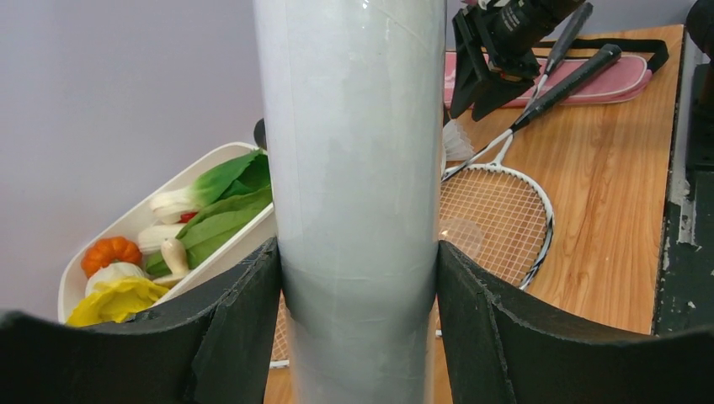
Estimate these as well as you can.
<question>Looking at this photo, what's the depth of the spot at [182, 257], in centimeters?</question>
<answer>approx. 51.7 centimeters</answer>
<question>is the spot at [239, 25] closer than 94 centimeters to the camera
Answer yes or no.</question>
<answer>yes</answer>
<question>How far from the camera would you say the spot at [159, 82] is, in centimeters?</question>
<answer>approx. 64.6 centimeters</answer>
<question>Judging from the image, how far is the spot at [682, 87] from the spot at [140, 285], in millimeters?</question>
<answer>approx. 744 millimeters</answer>
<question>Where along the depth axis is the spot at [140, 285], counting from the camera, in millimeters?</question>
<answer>approx. 442 millimeters</answer>
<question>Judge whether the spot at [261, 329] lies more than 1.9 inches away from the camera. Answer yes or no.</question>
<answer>yes</answer>
